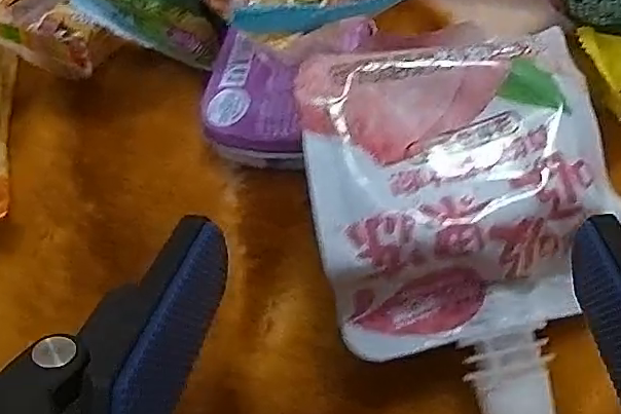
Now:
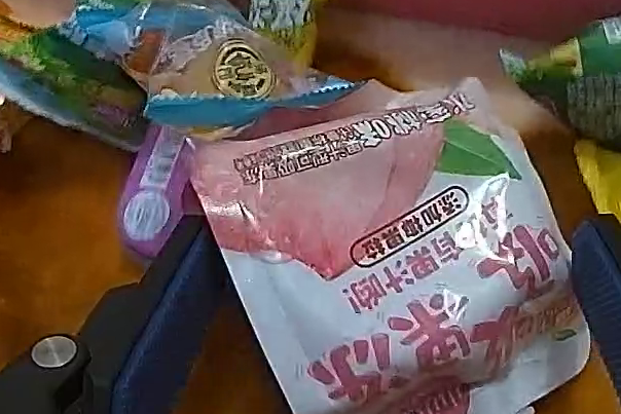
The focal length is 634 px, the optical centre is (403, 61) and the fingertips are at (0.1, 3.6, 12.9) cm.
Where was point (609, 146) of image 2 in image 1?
[604, 30]
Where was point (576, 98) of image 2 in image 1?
out of view
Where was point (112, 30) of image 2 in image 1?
out of view
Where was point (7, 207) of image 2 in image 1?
[91, 128]
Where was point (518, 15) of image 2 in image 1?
out of view
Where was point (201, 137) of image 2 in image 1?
[273, 45]
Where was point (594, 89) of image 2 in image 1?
out of view
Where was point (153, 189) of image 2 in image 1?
[233, 87]
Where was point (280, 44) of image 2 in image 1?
out of view
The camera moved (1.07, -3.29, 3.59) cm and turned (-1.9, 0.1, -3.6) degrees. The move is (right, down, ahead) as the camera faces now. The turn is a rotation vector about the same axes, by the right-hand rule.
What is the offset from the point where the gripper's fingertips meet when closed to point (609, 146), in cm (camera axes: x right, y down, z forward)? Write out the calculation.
Same point in image 1: (604, 30)
Lens distortion: small
Without the rotation = (604, 30) rotated by (1.9, -0.1, 3.6) degrees = (605, 22)
Disparity in y = 22 − 146 = -124 px
Pixels from centre = 22 − 61 = -39 px
Depth = (focal length × move down − pixels from centre × move ahead) ÷ disparity = (634 × (-3.29) − (-39) × 3.59) ÷ (-124) = (-2085.86 − (-140.01)) ÷ (-124) = -1945.85 ÷ (-124) = 15.7 cm
Right of the camera ≈ 5.3 cm
Down from the camera ≈ 2.2 cm
Offset = (right, down, depth) − fingertips = (5.3, 2.2, 15.7) − (0.1, 3.6, 12.9) = (5.2, -1.4, 2.8) cm
If I closed now, would that point be between the fingertips? no
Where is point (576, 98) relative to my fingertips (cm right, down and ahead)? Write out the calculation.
Same point in image 1: out of view, so can't triangulate
Estimated depth ≈ 14.4 cm
Right of the camera = (x − centre x) × depth ÷ focal length = (576 − 403) × 14.4 ÷ 634 = 3.9 cm
Down from the camera = (y − centre y) × depth ÷ focal length = (98 − 61) × 14.4 ÷ 634 = 0.8 cm
Offset = (right, down, depth) − fingertips = (3.9, 0.8, 14.4) − (0.1, 3.6, 12.9) = (3.8, -2.8, 1.5) cm
If I closed now, would that point be between the fingertips? no
